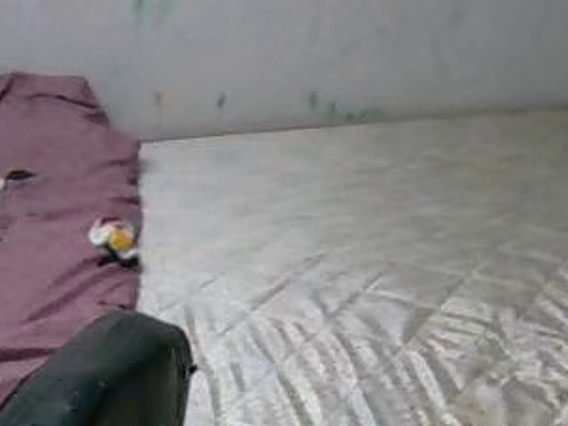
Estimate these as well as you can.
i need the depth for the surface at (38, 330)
About 81.3 centimeters.
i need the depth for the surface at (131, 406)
About 8.3 centimeters.
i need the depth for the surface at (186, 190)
About 127.5 centimeters.
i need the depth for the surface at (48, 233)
About 103.8 centimeters.
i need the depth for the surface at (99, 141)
About 132.9 centimeters.
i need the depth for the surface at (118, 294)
About 91.1 centimeters.
